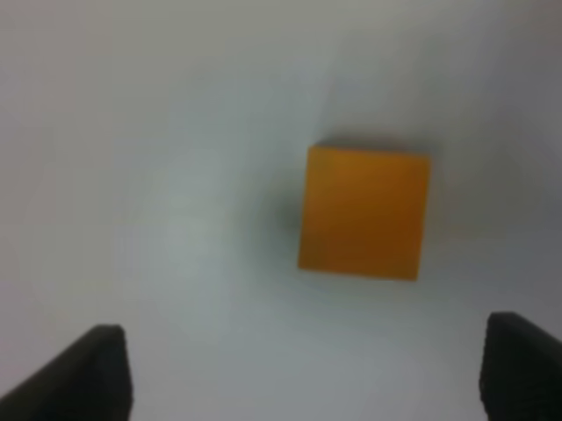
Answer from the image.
Input: How much more forward travel do the fingers need to be level with the orange cube at column 364, row 213? Roughly is fine. Reply in plain English.
Output: Only counting the approach direction, the orange cube at column 364, row 213 is forward of the fingertip plane by 0.06 meters.
Input: Does the orange cube at column 364, row 213 appear on the right-hand side relative to the gripper? (Y/N)
Output: Y
